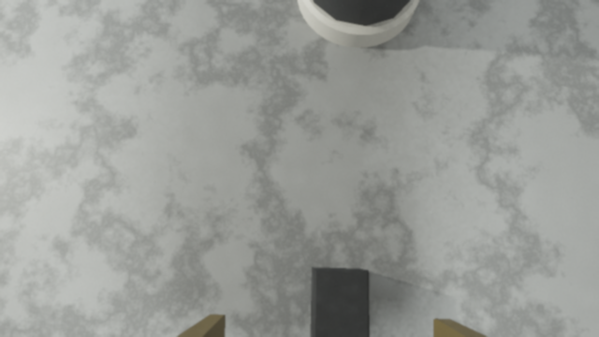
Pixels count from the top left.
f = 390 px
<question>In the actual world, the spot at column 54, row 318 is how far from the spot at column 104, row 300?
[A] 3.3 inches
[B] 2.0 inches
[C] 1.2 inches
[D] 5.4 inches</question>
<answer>C</answer>
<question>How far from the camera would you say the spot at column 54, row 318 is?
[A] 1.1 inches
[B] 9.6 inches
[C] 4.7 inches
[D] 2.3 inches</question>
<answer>B</answer>
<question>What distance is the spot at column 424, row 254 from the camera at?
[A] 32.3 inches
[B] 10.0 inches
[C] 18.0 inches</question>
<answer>B</answer>
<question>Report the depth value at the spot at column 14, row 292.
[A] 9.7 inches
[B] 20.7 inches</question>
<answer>A</answer>
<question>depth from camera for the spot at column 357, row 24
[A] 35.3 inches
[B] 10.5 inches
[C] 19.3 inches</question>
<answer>B</answer>
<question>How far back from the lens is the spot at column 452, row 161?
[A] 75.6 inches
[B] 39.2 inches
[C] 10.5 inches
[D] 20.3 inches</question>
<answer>C</answer>
